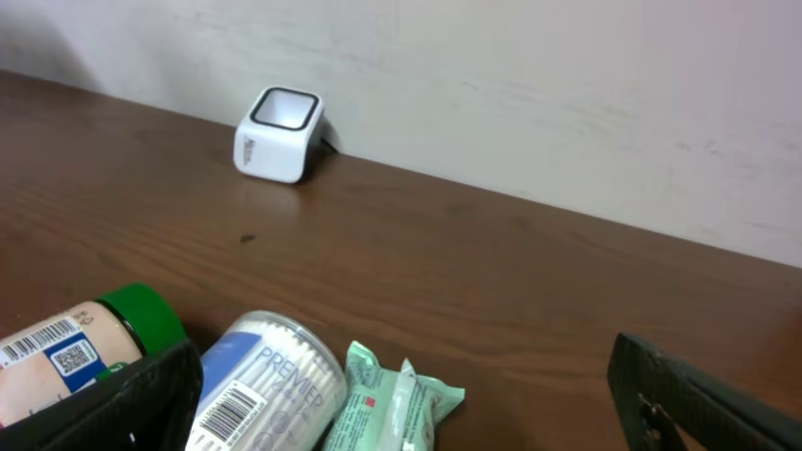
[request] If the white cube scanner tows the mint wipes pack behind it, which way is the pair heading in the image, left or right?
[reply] Left.
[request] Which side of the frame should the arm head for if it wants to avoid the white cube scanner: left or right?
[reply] Right.
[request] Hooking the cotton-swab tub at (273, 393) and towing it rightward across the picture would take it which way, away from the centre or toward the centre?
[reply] Toward the centre.
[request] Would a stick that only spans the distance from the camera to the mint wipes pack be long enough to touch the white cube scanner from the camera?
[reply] No.
